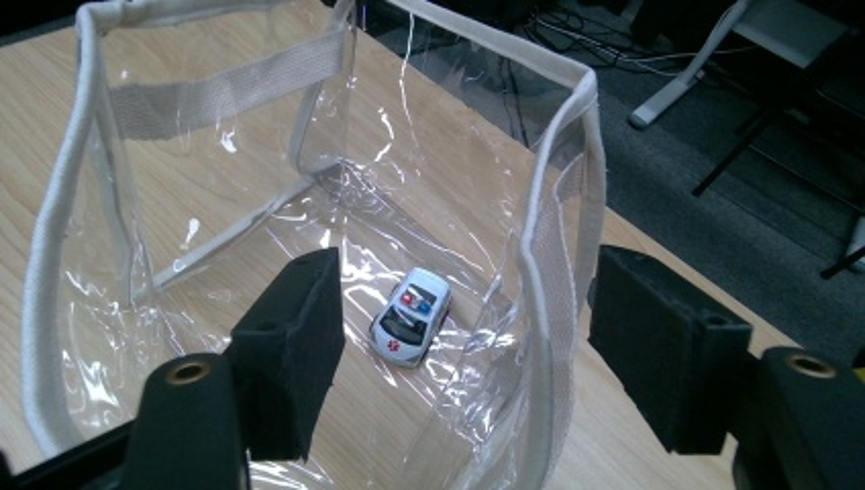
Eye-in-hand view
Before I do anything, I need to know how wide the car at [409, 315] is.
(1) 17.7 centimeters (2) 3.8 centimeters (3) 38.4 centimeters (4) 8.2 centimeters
2
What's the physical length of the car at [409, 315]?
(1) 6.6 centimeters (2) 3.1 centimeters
1
